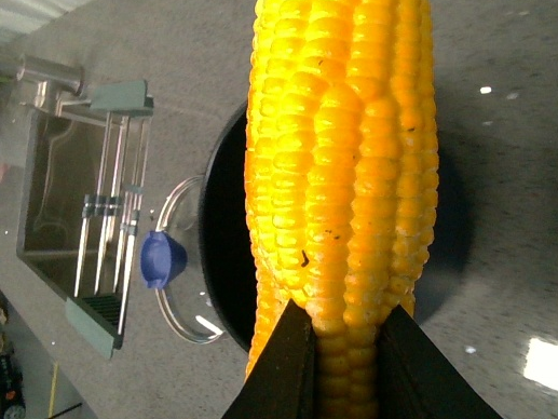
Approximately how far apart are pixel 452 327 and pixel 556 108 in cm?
13.5

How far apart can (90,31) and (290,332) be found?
2.586 ft

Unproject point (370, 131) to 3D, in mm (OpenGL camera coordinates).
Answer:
(18, 15, -82)

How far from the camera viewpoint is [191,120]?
1.564ft

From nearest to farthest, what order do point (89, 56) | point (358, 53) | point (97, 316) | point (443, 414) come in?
point (443, 414), point (358, 53), point (97, 316), point (89, 56)

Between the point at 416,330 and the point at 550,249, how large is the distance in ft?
0.585

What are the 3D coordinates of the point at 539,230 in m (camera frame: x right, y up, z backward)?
(0.137, -0.011, -0.221)

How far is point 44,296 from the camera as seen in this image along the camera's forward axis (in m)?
0.850

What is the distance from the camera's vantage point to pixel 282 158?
86 millimetres

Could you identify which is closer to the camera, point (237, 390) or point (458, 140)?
point (458, 140)

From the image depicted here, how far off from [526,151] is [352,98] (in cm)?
18.8

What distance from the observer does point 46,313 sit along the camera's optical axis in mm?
839

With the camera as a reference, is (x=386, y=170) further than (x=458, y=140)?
No

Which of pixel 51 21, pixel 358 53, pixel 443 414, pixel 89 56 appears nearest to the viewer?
pixel 443 414

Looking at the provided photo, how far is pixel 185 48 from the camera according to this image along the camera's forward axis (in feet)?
1.620

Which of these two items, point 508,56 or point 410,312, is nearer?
point 410,312

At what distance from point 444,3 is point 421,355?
25.7 centimetres

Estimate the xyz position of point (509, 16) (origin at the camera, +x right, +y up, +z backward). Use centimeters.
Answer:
(13.1, 10.9, -23.4)

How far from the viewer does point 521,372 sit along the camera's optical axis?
8.92 inches

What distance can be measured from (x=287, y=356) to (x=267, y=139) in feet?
0.143

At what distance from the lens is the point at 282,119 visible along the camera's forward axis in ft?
0.285

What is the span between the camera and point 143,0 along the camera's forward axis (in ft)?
1.902

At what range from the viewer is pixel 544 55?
221mm
